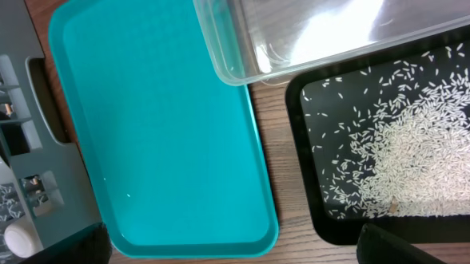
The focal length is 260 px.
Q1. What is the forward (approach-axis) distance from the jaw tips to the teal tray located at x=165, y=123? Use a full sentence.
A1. The approach-axis offset between the TCP and the teal tray located at x=165, y=123 is 278 mm.

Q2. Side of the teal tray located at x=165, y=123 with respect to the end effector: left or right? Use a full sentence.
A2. Relative to the gripper, the teal tray located at x=165, y=123 is on the left.

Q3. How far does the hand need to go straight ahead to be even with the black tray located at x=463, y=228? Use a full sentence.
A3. The remaining forward travel before the fingers are even with the black tray located at x=463, y=228 is 126 mm.

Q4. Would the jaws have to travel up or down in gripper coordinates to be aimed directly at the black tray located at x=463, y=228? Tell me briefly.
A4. You'd move down.

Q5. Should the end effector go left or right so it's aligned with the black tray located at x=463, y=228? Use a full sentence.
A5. Measured against the claw, the black tray located at x=463, y=228 lies right.

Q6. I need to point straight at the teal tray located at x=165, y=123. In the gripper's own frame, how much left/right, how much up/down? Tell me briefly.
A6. It's 99 mm left and 58 mm down.

